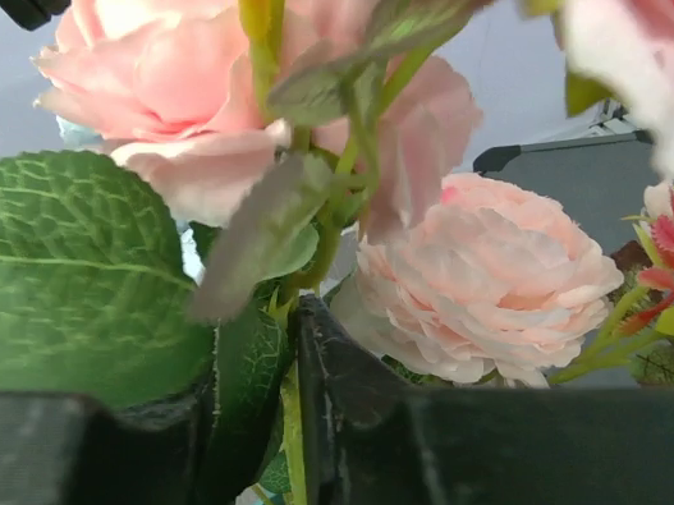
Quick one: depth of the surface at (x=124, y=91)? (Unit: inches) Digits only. 3.5
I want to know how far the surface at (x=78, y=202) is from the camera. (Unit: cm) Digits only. 7.9
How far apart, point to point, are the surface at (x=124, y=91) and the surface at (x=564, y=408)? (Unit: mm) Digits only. 81
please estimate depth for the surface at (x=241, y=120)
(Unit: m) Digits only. 0.090
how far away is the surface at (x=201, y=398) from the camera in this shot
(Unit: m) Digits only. 0.082
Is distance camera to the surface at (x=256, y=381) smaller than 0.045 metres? no
